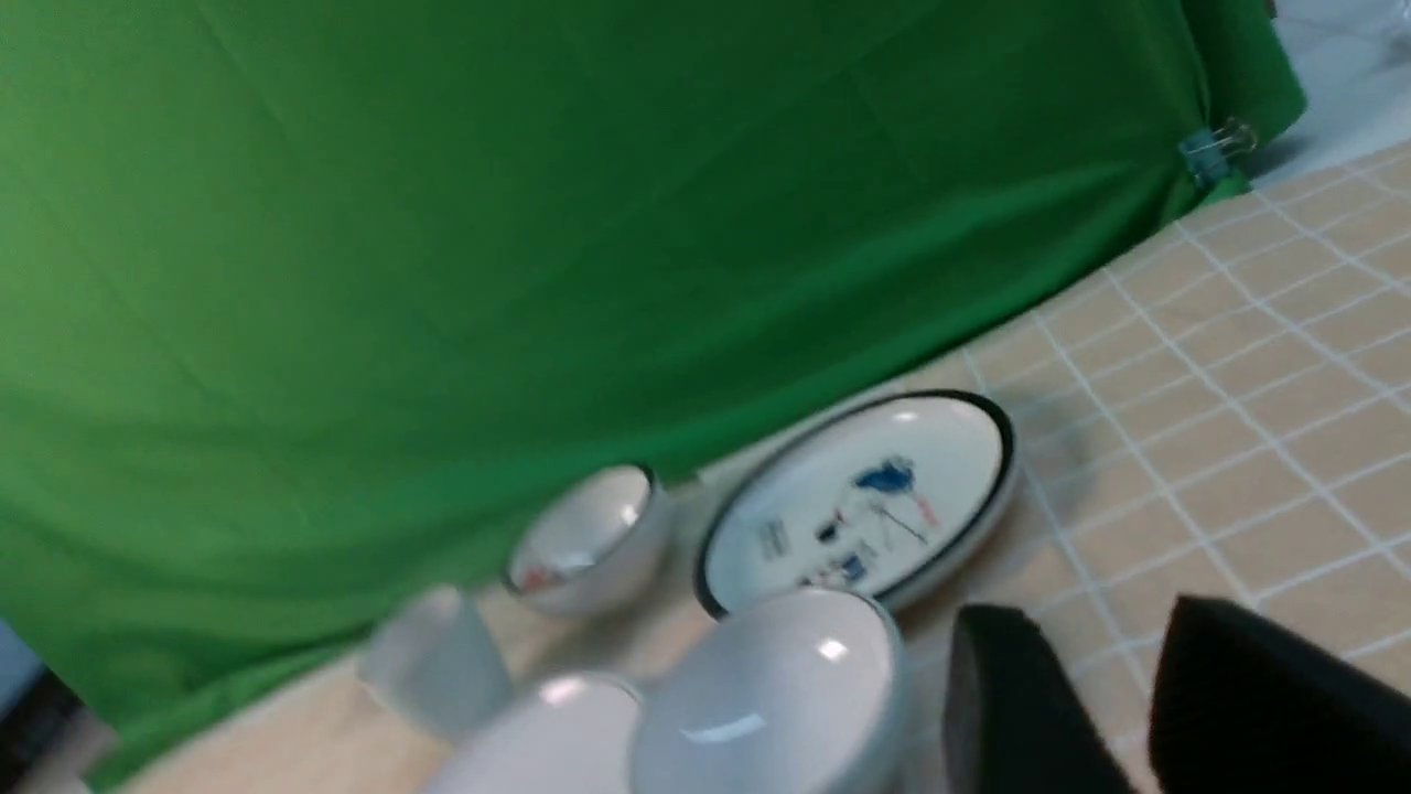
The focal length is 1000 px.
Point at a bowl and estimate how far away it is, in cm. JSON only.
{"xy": [566, 571], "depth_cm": 62.5}
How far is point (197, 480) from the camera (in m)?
0.775
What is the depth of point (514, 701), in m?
0.571
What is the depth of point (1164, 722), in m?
0.114
